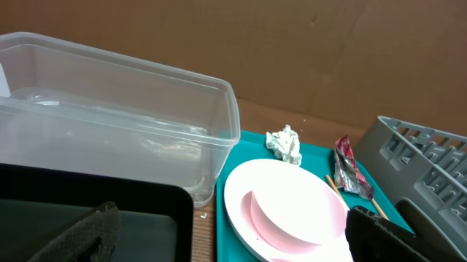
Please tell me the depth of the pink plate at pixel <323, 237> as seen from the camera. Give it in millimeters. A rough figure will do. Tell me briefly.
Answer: 263mm or so.
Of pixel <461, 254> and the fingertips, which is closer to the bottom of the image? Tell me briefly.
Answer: Pixel <461, 254> is nearer the bottom of the image than the fingertips.
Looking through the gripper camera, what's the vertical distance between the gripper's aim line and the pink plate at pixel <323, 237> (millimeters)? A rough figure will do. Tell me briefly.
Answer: A correction of 150mm down.
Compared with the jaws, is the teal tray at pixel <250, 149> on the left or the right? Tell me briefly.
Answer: For the teal tray, it's right.
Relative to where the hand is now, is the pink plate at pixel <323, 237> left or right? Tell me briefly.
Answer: My answer: right.
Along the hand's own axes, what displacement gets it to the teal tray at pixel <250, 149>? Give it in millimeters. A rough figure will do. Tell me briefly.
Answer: Go 30mm right, 149mm down and 305mm forward.
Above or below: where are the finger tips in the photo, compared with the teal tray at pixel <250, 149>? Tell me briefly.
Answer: In the photo, the finger tips are below the teal tray at pixel <250, 149>.
